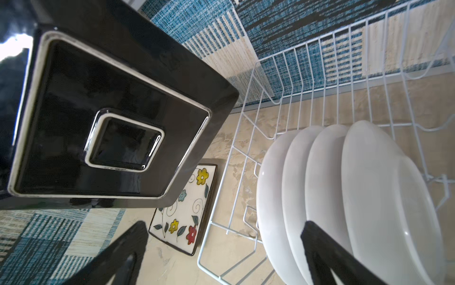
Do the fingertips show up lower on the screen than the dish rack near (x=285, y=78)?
yes

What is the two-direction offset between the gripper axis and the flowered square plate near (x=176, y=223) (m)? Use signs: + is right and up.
-0.141, -0.308

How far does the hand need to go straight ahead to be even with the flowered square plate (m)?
0.246

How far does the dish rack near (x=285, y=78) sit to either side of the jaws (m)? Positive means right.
0.166

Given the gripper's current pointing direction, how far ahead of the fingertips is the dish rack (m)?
0.416

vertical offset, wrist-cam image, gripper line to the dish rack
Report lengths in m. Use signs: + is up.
0.033

